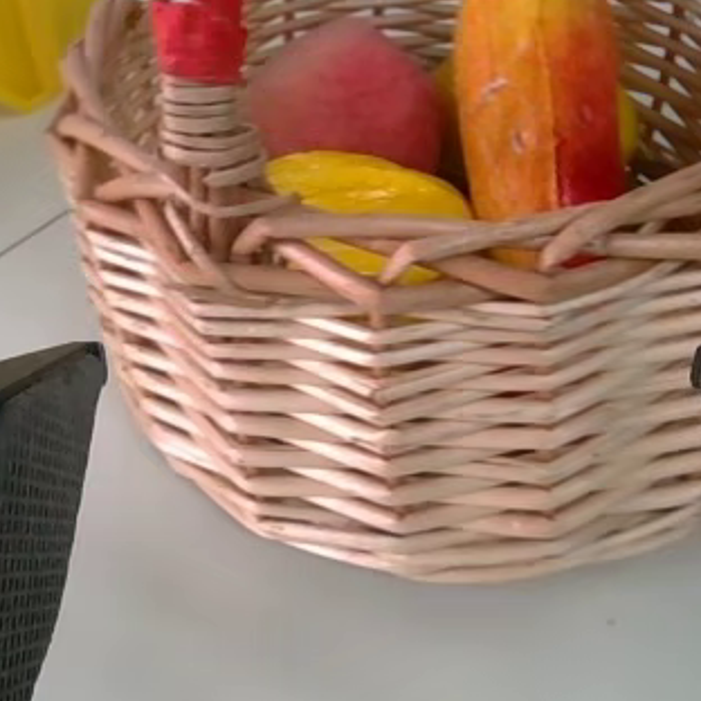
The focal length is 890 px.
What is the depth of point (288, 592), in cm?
21.6
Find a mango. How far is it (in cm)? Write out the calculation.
Location: (535, 43)
Edge pixels: (456, 77), (620, 68)
Apparent size = √((620 - 456)² + (77 - 68)²) = 164 px
Real size ≈ 4.4 cm
Depth = focal length · real size / apparent size = 890 · 4.4 / 164 = 23.9 cm
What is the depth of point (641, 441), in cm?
19.0
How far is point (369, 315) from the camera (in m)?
0.162
